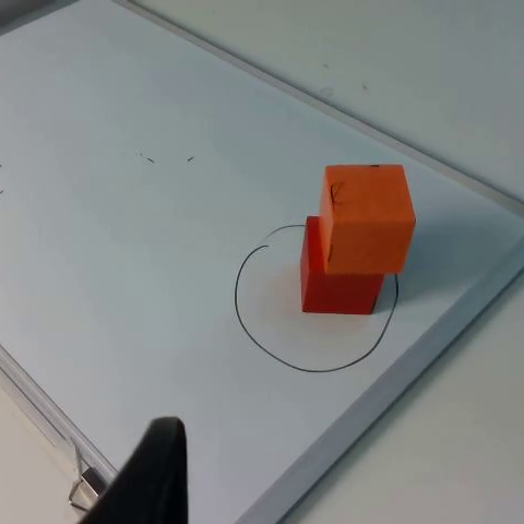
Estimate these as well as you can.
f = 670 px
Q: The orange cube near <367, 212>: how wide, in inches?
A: The breadth of the orange cube near <367, 212> is about 2.4 inches.
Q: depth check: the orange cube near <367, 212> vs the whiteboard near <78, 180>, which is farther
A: In this photo, of the orange cube near <367, 212> and the whiteboard near <78, 180>, the more distant one is the whiteboard.
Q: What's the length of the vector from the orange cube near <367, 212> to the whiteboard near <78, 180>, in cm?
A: Straight-line distance, the orange cube near <367, 212> to the whiteboard near <78, 180>: 28.2 centimetres.
